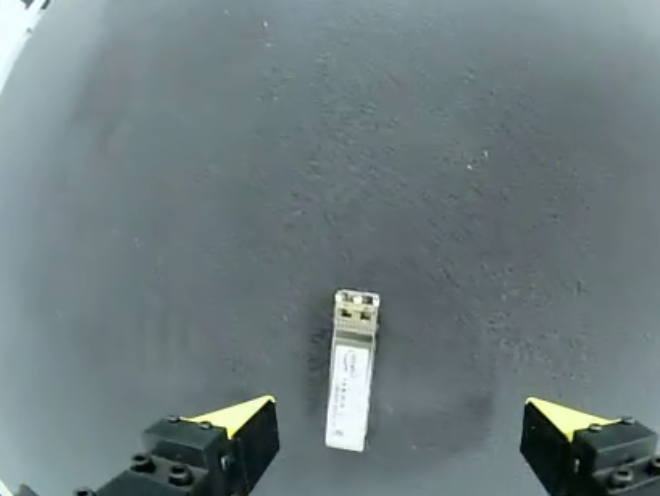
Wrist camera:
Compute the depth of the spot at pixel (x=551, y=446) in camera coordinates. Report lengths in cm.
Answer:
I'd estimate 6.6 centimeters.
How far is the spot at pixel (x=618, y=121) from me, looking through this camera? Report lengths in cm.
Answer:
Looks like 10.0 centimeters.
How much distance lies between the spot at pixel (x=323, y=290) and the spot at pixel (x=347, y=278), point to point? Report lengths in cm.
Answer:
About 0.9 centimeters.
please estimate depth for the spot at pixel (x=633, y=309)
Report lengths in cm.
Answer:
9.0 centimeters or so.
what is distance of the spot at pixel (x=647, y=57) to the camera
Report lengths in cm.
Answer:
Maybe 9.8 centimeters.
